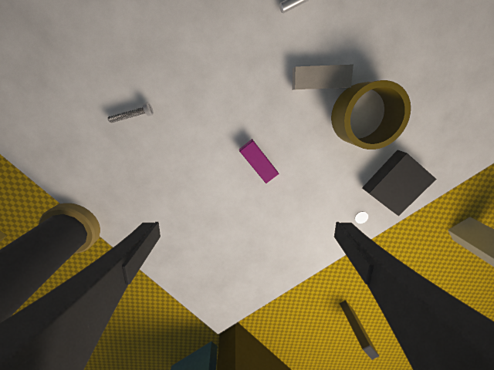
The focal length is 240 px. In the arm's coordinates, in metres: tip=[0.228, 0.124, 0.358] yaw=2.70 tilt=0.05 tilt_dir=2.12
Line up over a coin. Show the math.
Coin: pixel (361, 216)
Where the gripper would land: (239, 140)
Offset right in the image ≈ 0.222 m
Offset up in the image ≈ -0.142 m
Image right, in the arm's axes = (cos(yaw), sin(yaw)) = (cos(2.70), sin(2.70)) = (-0.904, 0.427)
Image up, in the arm's axes = (-sin(yaw), cos(yaw)) = (-0.427, -0.904)
Move = offset right × image right + offset up × image up = 0.222 × (-0.904, 0.427) + (-0.142) × (-0.427, -0.904) = (-0.140, 0.223) m
New position = tip + move = (0.228, 0.124) + (-0.140, 0.223) = (0.088, 0.347) m
Length of the move = √((-0.140)² + 0.223²) = 0.263 m
Lined up to begin with (within 0.02 m)? 0.263 ≥ 0.02, so no
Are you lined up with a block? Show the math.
Block: pixel (258, 161)
Where the gripper would land: (239, 140)
Offset right in the image ≈ 0.030 m
Offset up in the image ≈ -0.030 m
Image right, in the arm's axes = (cos(yaw), sin(yaw)) = (cos(2.70), sin(2.70)) = (-0.904, 0.427)
Image up, in the arm's axes = (-sin(yaw), cos(yaw)) = (-0.427, -0.904)
Move = offset right × image right + offset up × image up = 0.030 × (-0.904, 0.427) + (-0.030) × (-0.427, -0.904) = (-0.014, 0.040) m
New position = tip + move = (0.228, 0.124) + (-0.014, 0.040) = (0.214, 0.164) m
Length of the move = √((-0.014)² + 0.040²) = 0.042 m
Lined up (within 0.02 m)? 0.042 ≥ 0.02, so no
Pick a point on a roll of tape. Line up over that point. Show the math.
Roll of tape: pixel (390, 119)
Where the gripper would land: (239, 140)
Offset right in the image ≈ 0.228 m
Offset up in the image ≈ 0.033 m
Image right, in the arm's axes = (cos(yaw), sin(yaw)) = (cos(2.70), sin(2.70)) = (-0.904, 0.427)
Image up, in the arm's axes = (-sin(yaw), cos(yaw)) = (-0.427, -0.904)
Move = offset right × image right + offset up × image up = 0.228 × (-0.904, 0.427) + 0.033 × (-0.427, -0.904) = (-0.220, 0.068) m
New position = tip + move = (0.228, 0.124) + (-0.220, 0.068) = (0.008, 0.192) m
Length of the move = √((-0.220)² + 0.068²) = 0.230 m
Lined up to begin with (within 0.02 m)? 0.230 ≥ 0.02, so no
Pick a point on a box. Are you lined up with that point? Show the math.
Box: pixel (399, 182)
Where the gripper would land: (239, 140)
Offset right in the image ≈ 0.262 m
Offset up in the image ≈ -0.067 m
Image right, in the arm's axes = (cos(yaw), sin(yaw)) = (cos(2.70), sin(2.70)) = (-0.904, 0.427)
Image up, in the arm's axes = (-sin(yaw), cos(yaw)) = (-0.427, -0.904)
Move = offset right × image right + offset up × image up = 0.262 × (-0.904, 0.427) + (-0.067) × (-0.427, -0.904) = (-0.208, 0.172) m
New position = tip + move = (0.228, 0.124) + (-0.208, 0.172) = (0.020, 0.296) m
Length of the move = √((-0.208)² + 0.172²) = 0.270 m
Lined up (within 0.02 m)? 0.270 ≥ 0.02, so no
